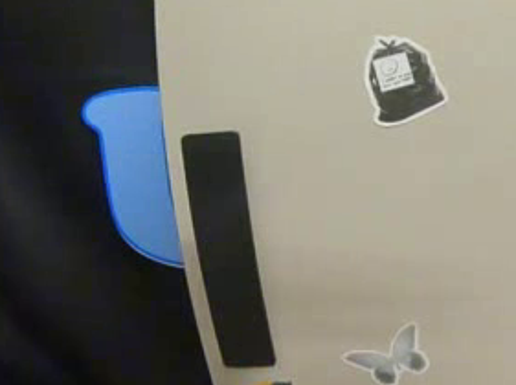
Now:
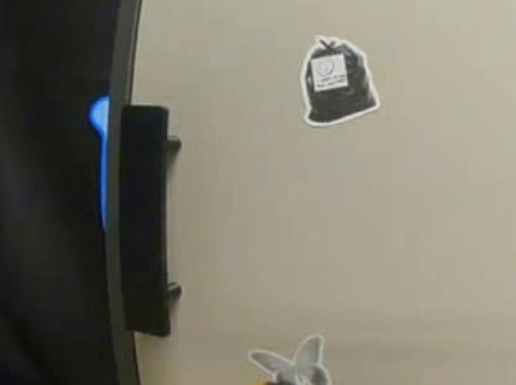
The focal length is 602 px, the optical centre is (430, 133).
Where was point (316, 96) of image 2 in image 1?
[383, 96]
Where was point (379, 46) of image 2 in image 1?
[439, 43]
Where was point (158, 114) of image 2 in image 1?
[230, 140]
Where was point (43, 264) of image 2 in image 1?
[57, 270]
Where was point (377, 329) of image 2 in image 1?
[467, 288]
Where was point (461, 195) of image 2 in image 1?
out of view
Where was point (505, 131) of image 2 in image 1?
out of view
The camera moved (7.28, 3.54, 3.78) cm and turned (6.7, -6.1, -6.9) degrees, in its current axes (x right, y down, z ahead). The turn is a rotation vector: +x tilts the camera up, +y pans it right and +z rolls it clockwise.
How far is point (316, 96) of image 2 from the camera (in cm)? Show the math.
Same point in image 1: (383, 96)
Lens distortion: too large to triangulate
Estimated depth ~ 31.2 cm
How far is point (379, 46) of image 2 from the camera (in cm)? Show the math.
Same point in image 1: (439, 43)
Lens distortion: too large to triangulate
Estimated depth ~ 30.8 cm
